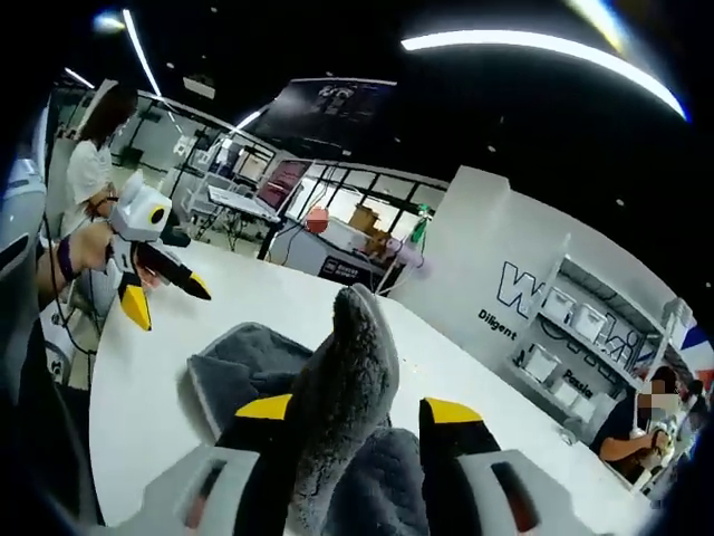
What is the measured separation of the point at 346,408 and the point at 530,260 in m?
2.92

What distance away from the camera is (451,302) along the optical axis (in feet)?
8.77

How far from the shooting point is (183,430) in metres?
0.14

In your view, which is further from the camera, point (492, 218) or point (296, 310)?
point (492, 218)

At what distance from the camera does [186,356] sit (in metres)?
0.22

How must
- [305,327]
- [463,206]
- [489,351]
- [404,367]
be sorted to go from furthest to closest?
[463,206], [489,351], [404,367], [305,327]

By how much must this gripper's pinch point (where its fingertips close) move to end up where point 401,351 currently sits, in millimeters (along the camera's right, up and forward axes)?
(116, -142, 561)

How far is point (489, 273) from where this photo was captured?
97.02 inches

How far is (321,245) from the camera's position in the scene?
235.5cm

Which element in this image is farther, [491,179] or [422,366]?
[491,179]

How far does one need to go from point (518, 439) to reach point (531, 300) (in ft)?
7.33

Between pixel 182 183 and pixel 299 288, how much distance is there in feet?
12.22

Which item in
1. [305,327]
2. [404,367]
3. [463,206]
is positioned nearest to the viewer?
[305,327]

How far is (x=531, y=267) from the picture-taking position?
2.17 metres

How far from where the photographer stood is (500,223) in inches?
96.42

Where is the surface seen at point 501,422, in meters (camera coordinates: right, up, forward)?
(0.429, -0.411, 0.526)

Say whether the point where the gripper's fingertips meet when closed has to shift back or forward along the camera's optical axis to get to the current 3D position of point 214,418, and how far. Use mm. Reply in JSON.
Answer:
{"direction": "forward", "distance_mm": 26}

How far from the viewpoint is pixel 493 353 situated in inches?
89.59

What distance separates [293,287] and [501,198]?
2923mm

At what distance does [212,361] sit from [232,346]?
7.7 centimetres

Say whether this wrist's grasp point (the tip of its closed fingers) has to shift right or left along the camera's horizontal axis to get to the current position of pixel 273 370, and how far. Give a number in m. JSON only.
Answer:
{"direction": "left", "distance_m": 0.124}

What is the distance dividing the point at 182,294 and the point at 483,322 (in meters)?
2.75

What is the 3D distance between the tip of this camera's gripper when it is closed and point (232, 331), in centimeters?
26.1

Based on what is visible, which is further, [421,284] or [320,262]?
[421,284]

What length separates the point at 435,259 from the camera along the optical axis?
2840 millimetres

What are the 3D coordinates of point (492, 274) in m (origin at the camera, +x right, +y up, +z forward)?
(1.560, 0.143, 2.439)

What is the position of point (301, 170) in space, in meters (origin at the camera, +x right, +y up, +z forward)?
(-0.222, 0.449, 0.813)
